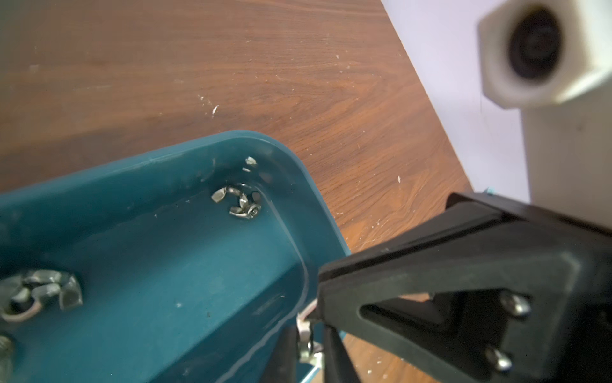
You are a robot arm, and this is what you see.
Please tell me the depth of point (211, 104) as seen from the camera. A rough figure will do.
0.22 m
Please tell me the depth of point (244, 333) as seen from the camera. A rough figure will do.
0.18 m
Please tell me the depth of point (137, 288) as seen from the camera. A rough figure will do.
0.15 m
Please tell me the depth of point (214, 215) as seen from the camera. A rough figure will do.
0.19 m
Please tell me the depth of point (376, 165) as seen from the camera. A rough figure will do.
0.33 m
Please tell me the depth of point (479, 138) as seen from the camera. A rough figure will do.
0.45 m
